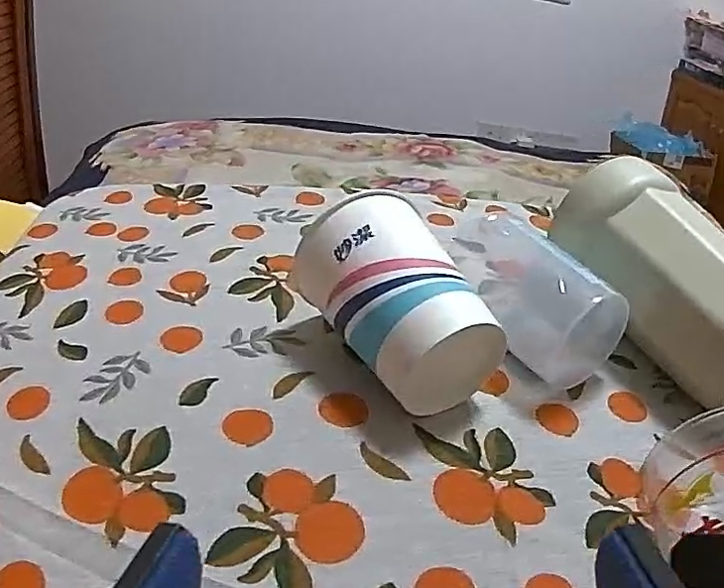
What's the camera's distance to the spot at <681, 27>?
It's roughly 204.0 centimetres from the lens.
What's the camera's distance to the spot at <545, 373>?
It's roughly 26.6 centimetres from the lens.
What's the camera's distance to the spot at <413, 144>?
It's roughly 142.8 centimetres from the lens.
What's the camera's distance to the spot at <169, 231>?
It's roughly 37.3 centimetres from the lens.
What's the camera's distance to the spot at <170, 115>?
It's roughly 210.7 centimetres from the lens.
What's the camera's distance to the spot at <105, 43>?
It's roughly 192.8 centimetres from the lens.
